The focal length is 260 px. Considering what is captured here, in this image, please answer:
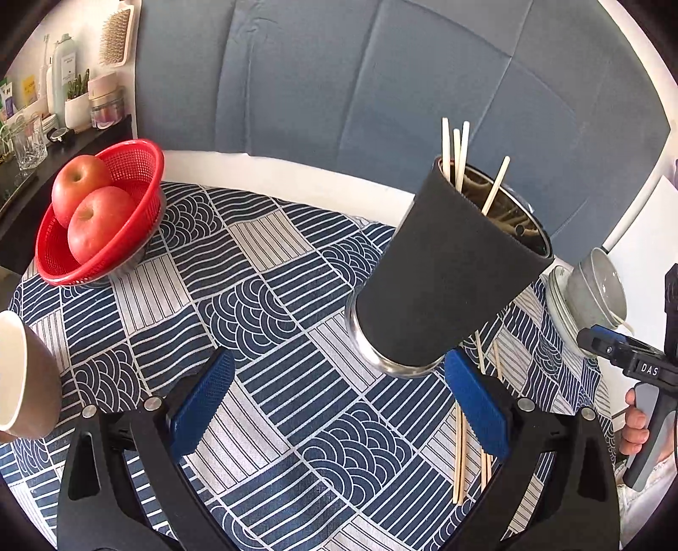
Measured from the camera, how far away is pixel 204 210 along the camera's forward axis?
28.3cm

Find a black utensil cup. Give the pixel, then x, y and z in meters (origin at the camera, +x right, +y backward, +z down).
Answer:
[449,280], at (0.067, -0.148, 0.003)

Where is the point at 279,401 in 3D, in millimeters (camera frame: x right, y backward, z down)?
(-46, -186, 99)

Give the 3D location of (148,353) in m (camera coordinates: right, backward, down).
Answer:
(-0.159, -0.171, 0.065)

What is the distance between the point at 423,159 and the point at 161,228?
39.5 cm

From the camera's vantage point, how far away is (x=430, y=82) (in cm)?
28.0

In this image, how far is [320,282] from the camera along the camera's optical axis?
0.893 ft

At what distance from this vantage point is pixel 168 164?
37.8cm

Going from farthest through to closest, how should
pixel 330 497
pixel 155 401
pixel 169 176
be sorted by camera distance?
pixel 169 176 → pixel 330 497 → pixel 155 401

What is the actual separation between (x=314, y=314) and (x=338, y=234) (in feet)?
0.397

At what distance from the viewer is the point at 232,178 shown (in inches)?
15.28

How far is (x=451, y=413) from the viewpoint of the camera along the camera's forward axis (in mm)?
213

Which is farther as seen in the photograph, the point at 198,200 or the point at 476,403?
the point at 198,200

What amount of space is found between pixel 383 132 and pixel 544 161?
318mm

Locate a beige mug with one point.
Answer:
(21, 377)

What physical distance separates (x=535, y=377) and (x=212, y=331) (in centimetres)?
40.2

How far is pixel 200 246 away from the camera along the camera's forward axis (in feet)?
0.832

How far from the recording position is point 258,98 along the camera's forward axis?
1.022 ft

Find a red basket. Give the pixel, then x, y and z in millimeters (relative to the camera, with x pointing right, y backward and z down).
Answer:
(140, 170), at (-227, -218, -121)
